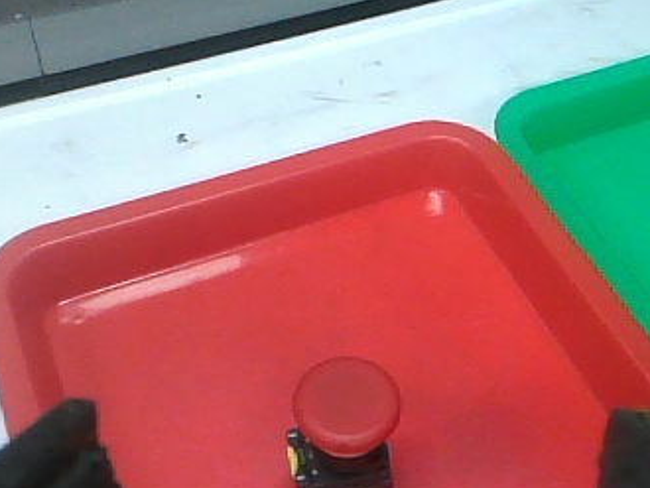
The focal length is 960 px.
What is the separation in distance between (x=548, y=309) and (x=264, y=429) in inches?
5.65

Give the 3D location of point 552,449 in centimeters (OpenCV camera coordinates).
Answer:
(9.8, 8.8, 41.1)

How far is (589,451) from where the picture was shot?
410 millimetres

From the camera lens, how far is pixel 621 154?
0.534 meters

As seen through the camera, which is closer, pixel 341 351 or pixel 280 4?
pixel 341 351

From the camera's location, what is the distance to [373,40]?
599mm

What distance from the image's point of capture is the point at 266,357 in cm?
44.0

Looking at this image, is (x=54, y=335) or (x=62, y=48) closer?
(x=54, y=335)

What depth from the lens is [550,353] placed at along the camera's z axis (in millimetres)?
443

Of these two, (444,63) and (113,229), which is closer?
(113,229)

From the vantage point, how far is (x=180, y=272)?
472 millimetres

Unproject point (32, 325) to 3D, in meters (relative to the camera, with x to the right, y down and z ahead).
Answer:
(-0.129, 0.036, 0.435)

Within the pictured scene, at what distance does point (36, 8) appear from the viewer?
0.514 meters

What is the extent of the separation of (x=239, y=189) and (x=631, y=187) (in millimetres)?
213

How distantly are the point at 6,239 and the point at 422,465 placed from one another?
23.4 cm

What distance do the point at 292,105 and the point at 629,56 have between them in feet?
0.702

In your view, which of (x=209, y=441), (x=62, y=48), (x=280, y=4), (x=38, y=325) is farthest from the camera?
(x=280, y=4)

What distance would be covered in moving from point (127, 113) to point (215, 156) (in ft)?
0.201

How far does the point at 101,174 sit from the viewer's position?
0.518 metres

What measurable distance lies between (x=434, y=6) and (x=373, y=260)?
0.728ft

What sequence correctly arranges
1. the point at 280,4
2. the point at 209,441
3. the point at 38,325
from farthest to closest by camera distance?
the point at 280,4
the point at 38,325
the point at 209,441

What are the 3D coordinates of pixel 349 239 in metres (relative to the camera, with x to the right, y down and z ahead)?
(0.013, -0.002, 0.488)

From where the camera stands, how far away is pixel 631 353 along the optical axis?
1.343 feet
